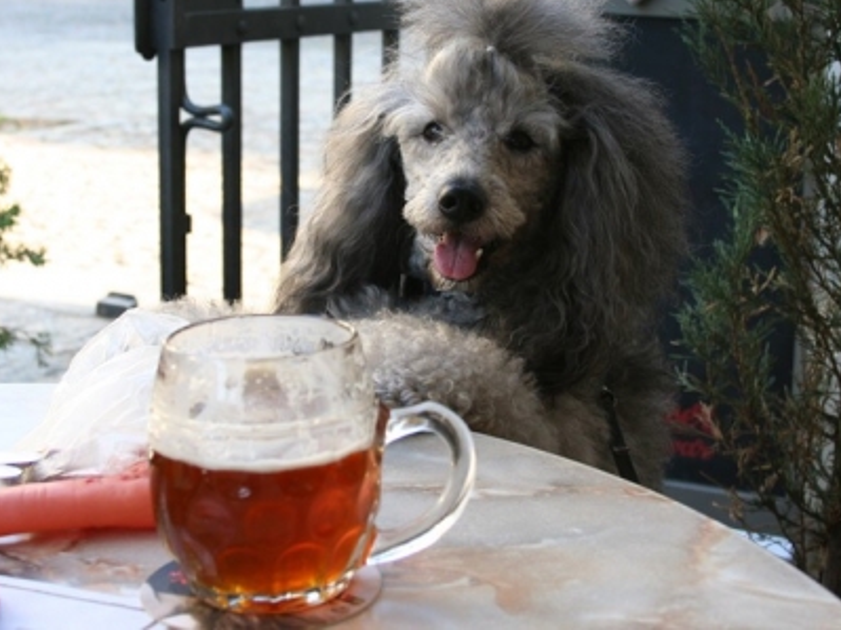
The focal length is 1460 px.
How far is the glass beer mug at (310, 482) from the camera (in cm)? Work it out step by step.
Edges: (151, 464), (475, 464)
Real span ≈ 22.0 cm
Span in pixels = 475 - 151 = 324 px
Depth = focal length * real span / span in pixels = 1460 * 22.0 / 324 = 99.1 cm
